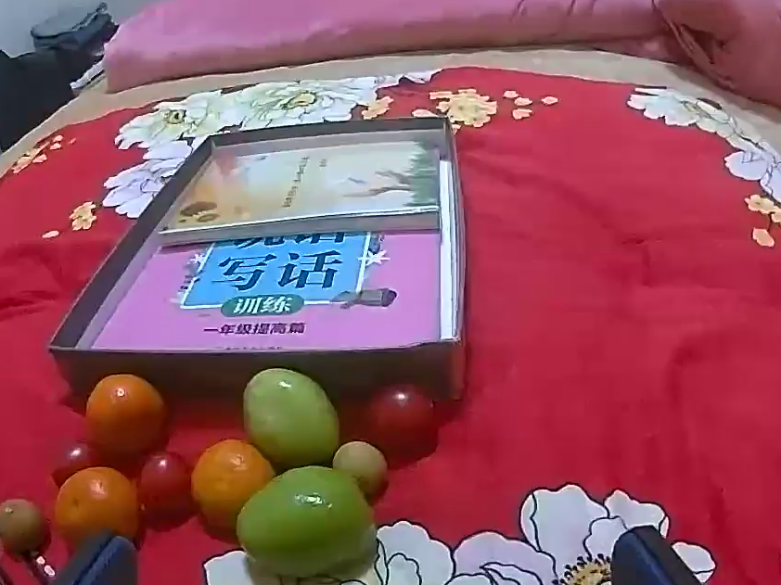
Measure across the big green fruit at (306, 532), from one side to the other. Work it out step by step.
Actual span ~ 4.2 cm
Opposite edges: (288, 471), (320, 575)
Apparent span = sqrt((320 - 288)**2 + (575 - 471)**2) = 109 px
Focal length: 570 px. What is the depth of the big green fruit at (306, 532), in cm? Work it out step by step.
Depth = focal length * actual span / apparent span = 570 * 4.2 / 109 = 22.0 cm
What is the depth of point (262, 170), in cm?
45.7
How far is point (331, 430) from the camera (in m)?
0.246
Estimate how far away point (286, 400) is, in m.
0.243
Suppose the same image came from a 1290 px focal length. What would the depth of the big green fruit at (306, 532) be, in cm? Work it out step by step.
Depth = focal length * actual span / apparent span = 1290 * 4.2 / 109 = 49.7 cm
